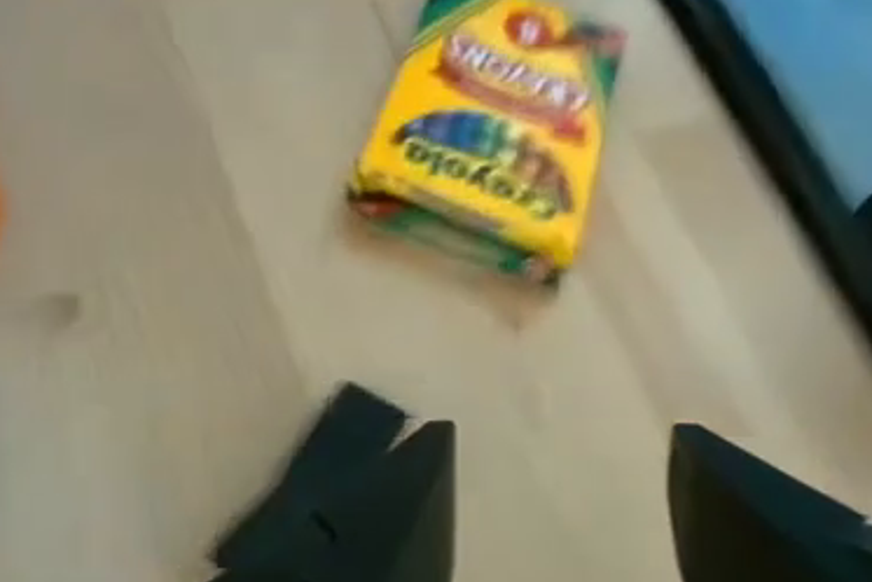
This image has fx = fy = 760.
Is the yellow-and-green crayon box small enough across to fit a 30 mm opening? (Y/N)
N
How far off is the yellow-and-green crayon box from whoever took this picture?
233 mm
